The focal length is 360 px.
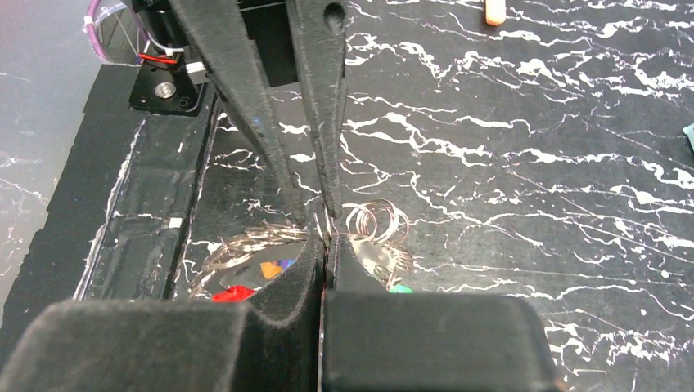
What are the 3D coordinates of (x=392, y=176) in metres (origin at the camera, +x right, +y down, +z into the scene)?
(0.044, -0.023, 0.352)

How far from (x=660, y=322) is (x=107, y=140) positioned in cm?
54.3

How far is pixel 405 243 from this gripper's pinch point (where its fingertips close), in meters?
0.19

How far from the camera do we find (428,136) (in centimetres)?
37.4

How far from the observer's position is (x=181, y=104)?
36.1 cm

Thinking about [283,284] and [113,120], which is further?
[113,120]

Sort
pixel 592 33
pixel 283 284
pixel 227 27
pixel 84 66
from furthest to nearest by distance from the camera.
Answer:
pixel 592 33
pixel 84 66
pixel 227 27
pixel 283 284

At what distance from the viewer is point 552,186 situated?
0.36 metres

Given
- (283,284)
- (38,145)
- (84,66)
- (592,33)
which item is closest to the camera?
(283,284)

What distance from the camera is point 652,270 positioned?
1.097 ft

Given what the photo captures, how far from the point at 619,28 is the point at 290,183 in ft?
1.79

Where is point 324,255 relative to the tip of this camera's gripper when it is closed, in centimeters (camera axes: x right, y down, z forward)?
(0.0, 0.1, -3.3)

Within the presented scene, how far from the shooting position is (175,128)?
35.5 centimetres

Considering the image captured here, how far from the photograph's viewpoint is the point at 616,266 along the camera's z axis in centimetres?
33.3

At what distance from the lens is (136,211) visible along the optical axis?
12.55 inches

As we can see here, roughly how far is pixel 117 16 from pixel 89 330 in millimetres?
496

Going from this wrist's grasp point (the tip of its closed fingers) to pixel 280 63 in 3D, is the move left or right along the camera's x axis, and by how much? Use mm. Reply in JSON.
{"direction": "left", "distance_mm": 24}

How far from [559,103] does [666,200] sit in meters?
0.15

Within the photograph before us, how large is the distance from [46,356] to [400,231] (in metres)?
0.31

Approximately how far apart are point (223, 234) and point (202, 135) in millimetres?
109

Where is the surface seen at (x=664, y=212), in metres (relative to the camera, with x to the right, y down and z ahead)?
(0.324, 0.014, 0.359)

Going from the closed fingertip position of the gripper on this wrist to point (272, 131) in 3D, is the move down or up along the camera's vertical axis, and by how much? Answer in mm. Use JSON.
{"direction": "up", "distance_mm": 43}

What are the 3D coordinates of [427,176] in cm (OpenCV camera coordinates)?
(8.0, -2.3, 35.5)

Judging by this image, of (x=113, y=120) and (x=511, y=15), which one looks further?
(x=511, y=15)

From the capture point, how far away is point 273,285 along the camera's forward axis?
89 mm

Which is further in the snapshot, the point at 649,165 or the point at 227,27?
the point at 649,165

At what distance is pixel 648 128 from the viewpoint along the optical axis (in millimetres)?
403
